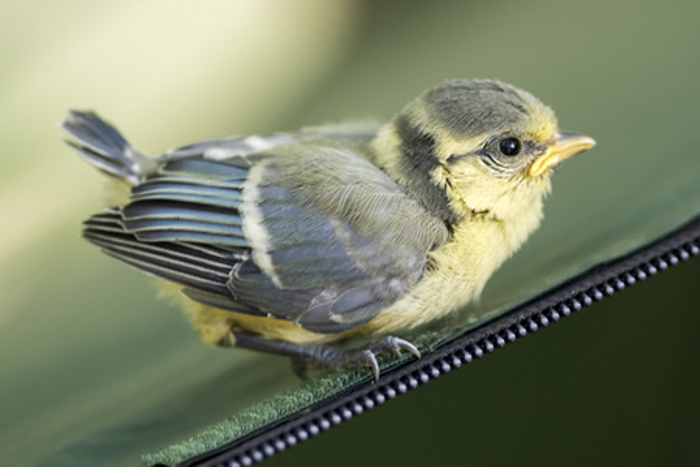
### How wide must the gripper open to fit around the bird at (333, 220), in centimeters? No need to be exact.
roughly 3cm

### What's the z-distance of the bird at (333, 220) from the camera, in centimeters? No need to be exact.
roughly 20cm

